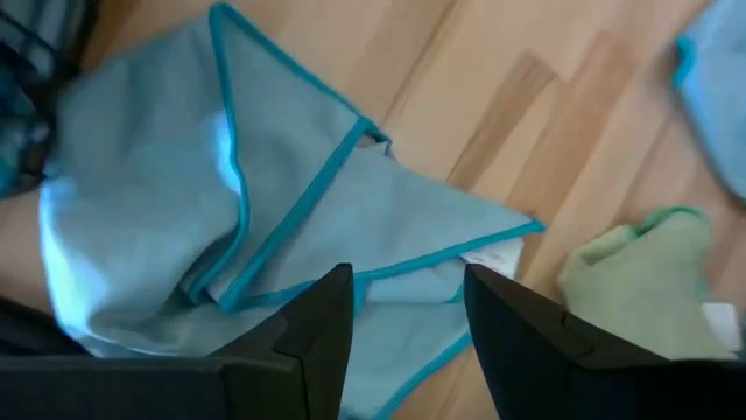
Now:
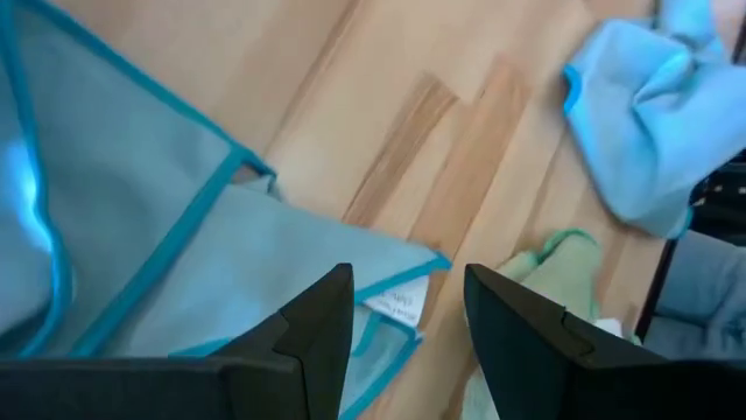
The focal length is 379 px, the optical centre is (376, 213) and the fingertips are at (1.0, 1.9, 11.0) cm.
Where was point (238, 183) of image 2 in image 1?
[362, 147]
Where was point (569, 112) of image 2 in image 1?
[681, 84]
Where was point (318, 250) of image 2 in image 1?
[424, 207]
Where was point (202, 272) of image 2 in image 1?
[334, 217]
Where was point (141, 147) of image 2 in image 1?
[293, 118]
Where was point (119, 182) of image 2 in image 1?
[278, 144]
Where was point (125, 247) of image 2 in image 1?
[281, 193]
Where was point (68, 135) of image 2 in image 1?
[246, 109]
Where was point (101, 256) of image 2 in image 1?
[266, 198]
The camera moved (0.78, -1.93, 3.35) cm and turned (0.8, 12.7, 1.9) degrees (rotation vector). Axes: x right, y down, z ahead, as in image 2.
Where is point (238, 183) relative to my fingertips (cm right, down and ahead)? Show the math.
Match in image 1: (362, 147)
Lens distortion: small
With the camera's turn undone = (362, 147) rotated by (-0.8, -12.7, -1.9) degrees = (274, 152)
Parallax in x = 274 − 238 = 36 px
Pixels from centre = 274 − 376 = -102 px
Depth = (focal length × move right − pixels from centre × move ahead) / parallax = (379 × 0.78 − (-102) × 3.35) / 36 = (295.62 − (-341.7)) / 36 = 637.32 / 36 = 17.7 cm
Right of the camera = (x − centre x) × depth / focal length = (238 − 376) × 17.7 / 379 = -6.4 cm
Down from the camera = (y − centre y) × depth / focal length = (183 − 213) × 17.7 / 379 = -1.4 cm
From the fingertips = (right, down, depth) − fingertips = (-6.4, -1.4, 17.7) − (1.0, 1.9, 11.0) = (-7.4, -3.3, 6.7) cm
Between the fingers? no
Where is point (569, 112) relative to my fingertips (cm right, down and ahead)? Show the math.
Match in image 1: (681, 84)
Lens distortion: small, but the point shifts too little to triangulate reliably
Depth by eye ≈ 28.2 cm
Right of the camera ≈ 14.5 cm
Down from the camera ≈ -7.6 cm
From the fingertips = (right, down, depth) − fingertips = (14.5, -7.6, 28.2) − (1.0, 1.9, 11.0) = (13.5, -9.5, 17.2) cm
Between the fingers? no
